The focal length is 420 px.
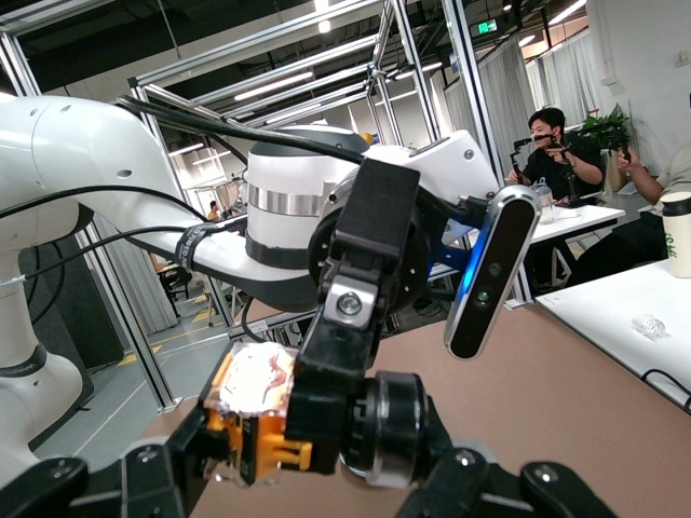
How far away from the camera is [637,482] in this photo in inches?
23.07

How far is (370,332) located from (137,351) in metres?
1.318

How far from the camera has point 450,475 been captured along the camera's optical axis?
104mm

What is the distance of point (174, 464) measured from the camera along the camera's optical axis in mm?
114

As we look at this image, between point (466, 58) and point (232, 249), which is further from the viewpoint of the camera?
point (466, 58)

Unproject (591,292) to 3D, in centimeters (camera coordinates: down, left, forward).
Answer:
(9.3, -69.7, 119.1)

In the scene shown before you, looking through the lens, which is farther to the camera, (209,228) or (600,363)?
(600,363)

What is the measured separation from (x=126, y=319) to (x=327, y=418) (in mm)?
1310

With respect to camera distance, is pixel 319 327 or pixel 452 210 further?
pixel 452 210

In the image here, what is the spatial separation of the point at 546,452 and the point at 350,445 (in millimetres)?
703

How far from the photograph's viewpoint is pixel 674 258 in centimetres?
110.7

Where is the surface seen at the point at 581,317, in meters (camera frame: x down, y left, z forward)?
(0.148, -0.603, 1.073)

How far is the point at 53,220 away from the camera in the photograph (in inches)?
16.96

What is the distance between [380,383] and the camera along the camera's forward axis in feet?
0.434

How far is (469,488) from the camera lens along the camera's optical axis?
0.099 metres

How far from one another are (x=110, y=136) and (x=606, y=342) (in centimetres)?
101.7

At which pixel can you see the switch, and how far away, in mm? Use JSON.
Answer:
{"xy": [271, 426], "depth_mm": 118}

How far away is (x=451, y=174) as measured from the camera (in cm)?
22.6
